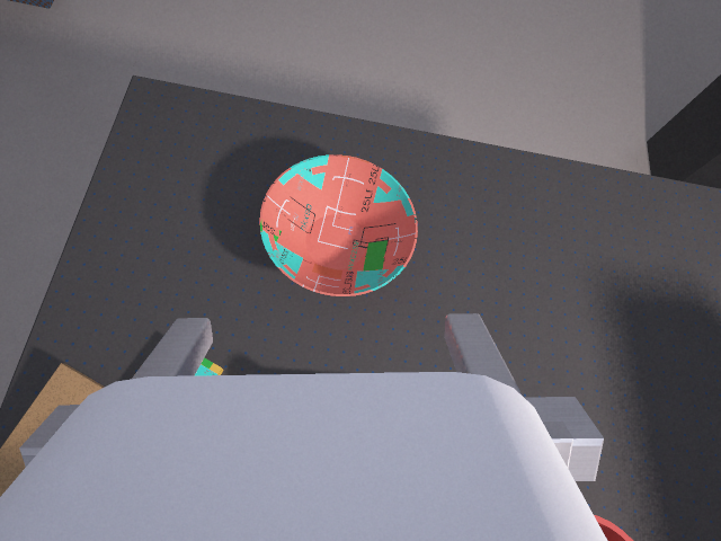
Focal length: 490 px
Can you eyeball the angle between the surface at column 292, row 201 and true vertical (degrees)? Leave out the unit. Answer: 44
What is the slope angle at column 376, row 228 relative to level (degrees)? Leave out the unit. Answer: 44
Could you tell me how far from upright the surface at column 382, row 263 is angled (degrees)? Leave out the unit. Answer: 44
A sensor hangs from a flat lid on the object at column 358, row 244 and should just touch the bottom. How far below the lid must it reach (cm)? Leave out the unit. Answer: 4
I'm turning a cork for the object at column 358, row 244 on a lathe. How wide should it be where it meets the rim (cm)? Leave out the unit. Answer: 12
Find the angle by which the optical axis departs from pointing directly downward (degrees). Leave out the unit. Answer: 23
